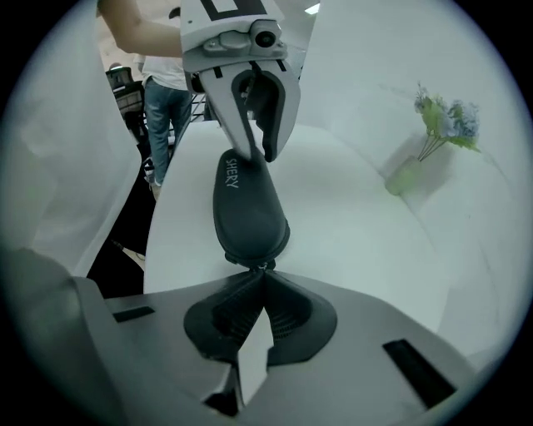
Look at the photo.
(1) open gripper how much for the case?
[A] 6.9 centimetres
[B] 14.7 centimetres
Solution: [A]
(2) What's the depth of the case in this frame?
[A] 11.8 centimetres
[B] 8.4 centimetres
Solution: [A]
